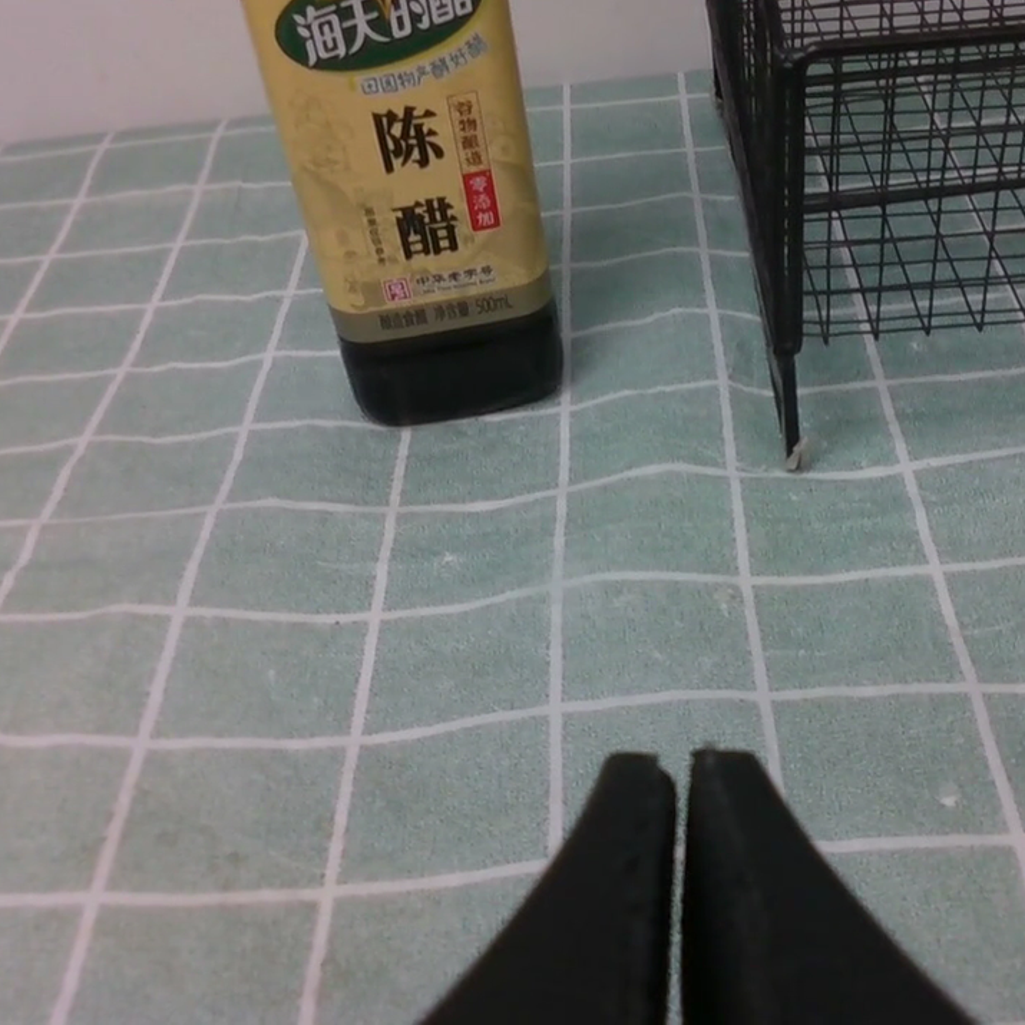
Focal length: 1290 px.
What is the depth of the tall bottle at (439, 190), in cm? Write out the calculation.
Actual size ≈ 6.3 cm
Edge pixels: (302, 212), (536, 176)
Apparent size = √((536 - 302)² + (212 - 176)²) = 237 px
Distance = focal length × actual size / apparent size = 1290 × 6.3 / 237 = 34.3 cm
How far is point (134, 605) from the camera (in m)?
0.337
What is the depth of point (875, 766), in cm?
28.4
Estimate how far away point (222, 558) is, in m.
0.348
